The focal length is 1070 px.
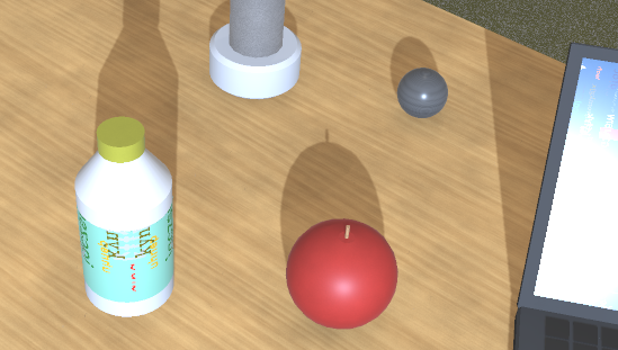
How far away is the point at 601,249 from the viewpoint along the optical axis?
0.743 metres

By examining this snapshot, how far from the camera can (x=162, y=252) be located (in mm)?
713

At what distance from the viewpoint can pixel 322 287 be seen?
0.699 m

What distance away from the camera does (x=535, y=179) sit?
87.5 cm

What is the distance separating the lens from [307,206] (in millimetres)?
832

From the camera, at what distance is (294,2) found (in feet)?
3.427

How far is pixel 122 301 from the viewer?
0.725 m

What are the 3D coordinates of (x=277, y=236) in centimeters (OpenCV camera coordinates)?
(-2.4, 4.7, 80.5)

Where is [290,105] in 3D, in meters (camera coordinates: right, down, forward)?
(-0.016, -0.060, 0.925)

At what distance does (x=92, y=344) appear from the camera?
716mm

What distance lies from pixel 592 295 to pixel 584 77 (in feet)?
0.493

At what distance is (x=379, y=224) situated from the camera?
82.3cm

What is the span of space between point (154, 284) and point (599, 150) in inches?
12.36

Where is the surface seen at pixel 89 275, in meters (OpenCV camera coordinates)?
(-0.150, 0.068, 0.723)
